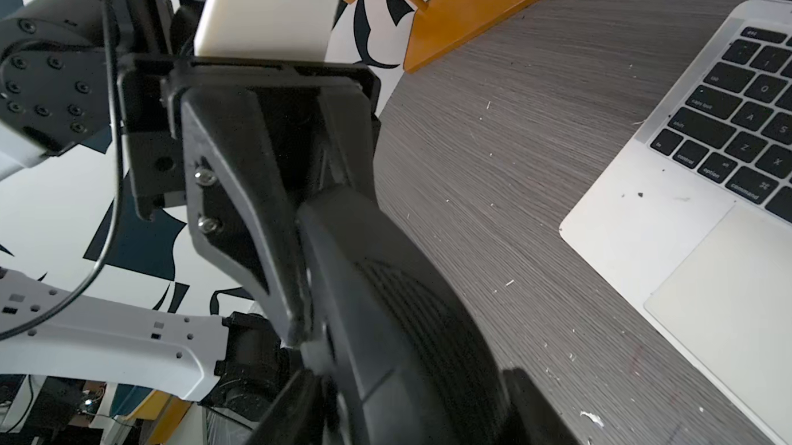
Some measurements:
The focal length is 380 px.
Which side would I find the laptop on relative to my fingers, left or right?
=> right
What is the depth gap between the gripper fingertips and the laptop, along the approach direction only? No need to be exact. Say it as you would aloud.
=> thirteen centimetres
